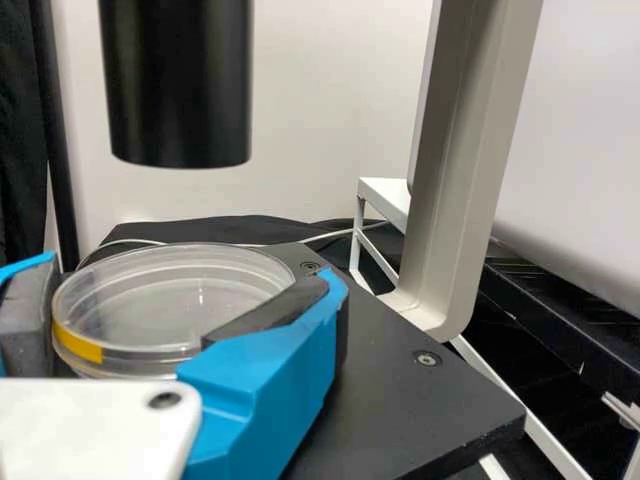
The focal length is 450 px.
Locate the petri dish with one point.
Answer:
[165,306]

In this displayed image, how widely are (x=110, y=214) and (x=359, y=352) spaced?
29.79 inches

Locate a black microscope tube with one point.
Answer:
[177,91]

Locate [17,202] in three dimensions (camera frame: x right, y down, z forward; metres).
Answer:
(-0.492, -0.056, 0.744)

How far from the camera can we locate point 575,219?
28.1 centimetres

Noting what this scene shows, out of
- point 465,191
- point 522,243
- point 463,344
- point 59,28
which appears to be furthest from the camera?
point 59,28

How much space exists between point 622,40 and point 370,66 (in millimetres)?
646

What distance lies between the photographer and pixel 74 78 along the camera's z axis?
0.74 meters

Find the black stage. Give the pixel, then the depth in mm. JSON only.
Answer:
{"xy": [410, 404], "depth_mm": 161}

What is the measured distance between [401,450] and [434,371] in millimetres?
47

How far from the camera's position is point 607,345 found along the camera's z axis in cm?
25.4

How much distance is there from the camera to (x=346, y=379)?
0.17m

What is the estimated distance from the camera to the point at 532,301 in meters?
0.31

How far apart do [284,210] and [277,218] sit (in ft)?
0.09

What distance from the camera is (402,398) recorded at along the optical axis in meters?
0.16

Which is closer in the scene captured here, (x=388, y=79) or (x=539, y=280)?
(x=539, y=280)

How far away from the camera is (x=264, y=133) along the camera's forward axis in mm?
846

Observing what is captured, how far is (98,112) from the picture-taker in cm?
76.4

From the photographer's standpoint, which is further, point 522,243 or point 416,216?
point 522,243

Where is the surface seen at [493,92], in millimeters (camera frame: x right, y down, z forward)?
(78, -64, 199)
